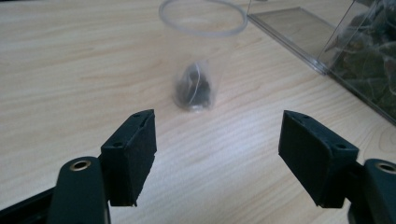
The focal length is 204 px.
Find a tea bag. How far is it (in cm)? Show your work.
Pixel: (194, 87)
Edge pixels: (176, 86), (211, 86)
Size in the image = 211 - 176 = 35 px
True size ≈ 3.4 cm
Depth = focal length × true size / size in the image = 204 × 3.4 / 35 = 19.8 cm
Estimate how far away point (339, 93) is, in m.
0.261
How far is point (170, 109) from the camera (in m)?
0.214
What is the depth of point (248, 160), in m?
0.184
